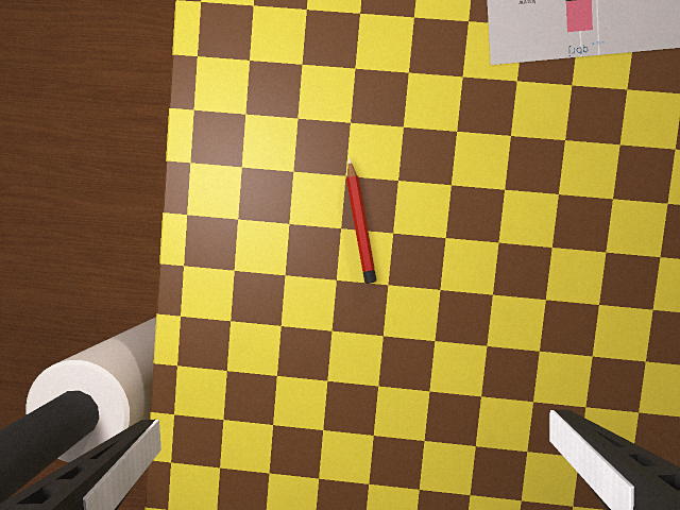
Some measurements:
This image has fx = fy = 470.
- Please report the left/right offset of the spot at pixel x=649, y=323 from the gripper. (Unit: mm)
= right by 248
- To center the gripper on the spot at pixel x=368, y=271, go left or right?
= right
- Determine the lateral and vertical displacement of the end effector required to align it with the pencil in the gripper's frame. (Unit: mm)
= right by 9, up by 51
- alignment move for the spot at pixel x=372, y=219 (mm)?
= right by 19, up by 55
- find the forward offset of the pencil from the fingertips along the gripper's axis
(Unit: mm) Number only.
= 262
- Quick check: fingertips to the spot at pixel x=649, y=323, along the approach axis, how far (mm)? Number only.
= 264
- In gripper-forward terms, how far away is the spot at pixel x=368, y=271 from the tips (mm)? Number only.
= 261
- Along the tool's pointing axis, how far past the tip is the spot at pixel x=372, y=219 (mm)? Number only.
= 271
